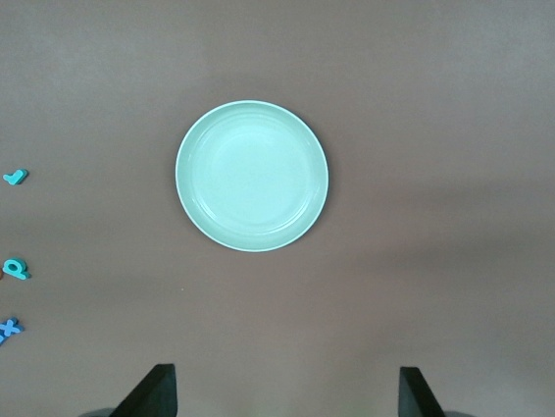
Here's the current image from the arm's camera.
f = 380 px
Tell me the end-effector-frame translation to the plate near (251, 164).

73 millimetres to the left, then 116 millimetres up, then 362 millimetres forward

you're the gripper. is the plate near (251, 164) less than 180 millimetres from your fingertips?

no

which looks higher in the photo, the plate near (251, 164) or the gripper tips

the plate near (251, 164)

